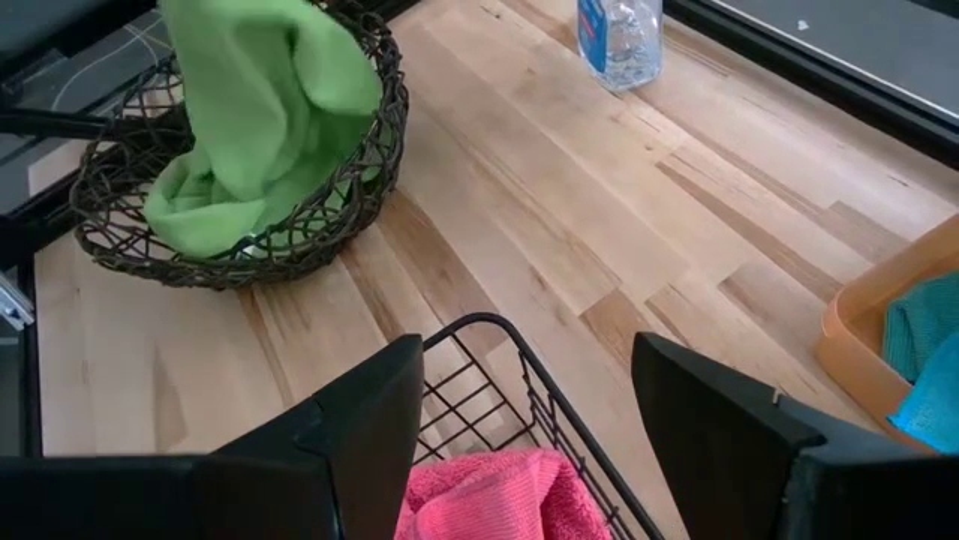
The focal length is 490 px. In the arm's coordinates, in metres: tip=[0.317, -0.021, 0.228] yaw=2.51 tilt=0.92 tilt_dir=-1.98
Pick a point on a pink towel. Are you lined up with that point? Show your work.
Pink towel: pixel (504, 495)
Where the gripper would land if it went straight down: (593, 449)
Offset right in the picture ≈ -0.049 m
Offset up in the picture ≈ -0.012 m
Picture right, in the arm's axes = (cos(yaw), sin(yaw)) = (cos(2.51), sin(2.51)) = (-0.807, 0.590)
Picture up, in the arm's axes = (-sin(yaw), cos(yaw)) = (-0.590, -0.807)
Move = offset right * picture right + offset up * picture up = -0.049 * (-0.807, 0.590) + (-0.012) * (-0.590, -0.807) = (0.047, -0.019) m
New position = tip + move = (0.317, -0.021) + (0.047, -0.019) = (0.364, -0.040) m
Length of the move = sqrt(0.047^2 + (-0.019)^2) = 0.051 m
Lined up (within 0.02 m)? 0.051 >= 0.02, so no
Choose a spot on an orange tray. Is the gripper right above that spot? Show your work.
Orange tray: pixel (887, 285)
Where the gripper would land if it went straight down: (593, 449)
Offset right in the picture ≈ 0.186 m
Offset up in the picture ≈ 0.109 m
Picture right, in the arm's axes = (cos(yaw), sin(yaw)) = (cos(2.51), sin(2.51)) = (-0.807, 0.590)
Picture up, in the arm's axes = (-sin(yaw), cos(yaw)) = (-0.590, -0.807)
Move = offset right * picture right + offset up * picture up = 0.186 * (-0.807, 0.590) + 0.109 * (-0.590, -0.807) = (-0.214, 0.022) m
New position = tip + move = (0.317, -0.021) + (-0.214, 0.022) = (0.103, 0.001) m
Length of the move = sqrt((-0.214)^2 + 0.022^2) = 0.215 m
Lined up (within 0.02 m)? 0.215 >= 0.02, so no
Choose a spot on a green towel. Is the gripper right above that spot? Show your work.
Green towel: pixel (280, 81)
Where the gripper would land if it went straight down: (593, 449)
Offset right in the picture ≈ -0.214 m
Offset up in the picture ≈ 0.288 m
Picture right, in the arm's axes = (cos(yaw), sin(yaw)) = (cos(2.51), sin(2.51)) = (-0.807, 0.590)
Picture up, in the arm's axes = (-sin(yaw), cos(yaw)) = (-0.590, -0.807)
Move = offset right * picture right + offset up * picture up = -0.214 * (-0.807, 0.590) + 0.288 * (-0.590, -0.807) = (0.003, -0.359) m
New position = tip + move = (0.317, -0.021) + (0.003, -0.359) = (0.320, -0.380) m
Length of the move = sqrt(0.003^2 + (-0.359)^2) = 0.359 m
Lined up (within 0.02 m)? 0.359 >= 0.02, so no
